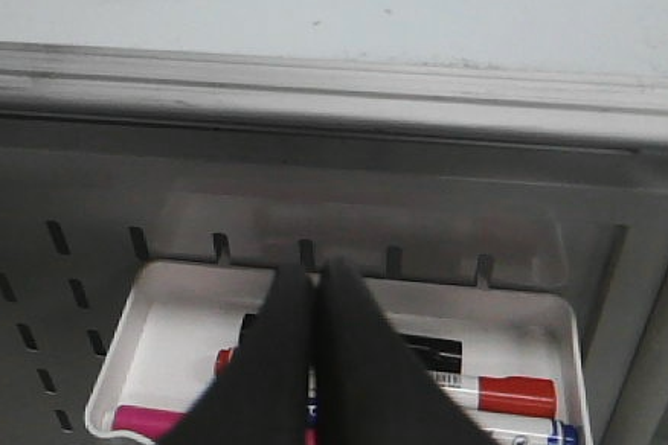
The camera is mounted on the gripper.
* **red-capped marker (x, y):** column 501, row 393
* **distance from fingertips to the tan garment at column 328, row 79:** Not in frame
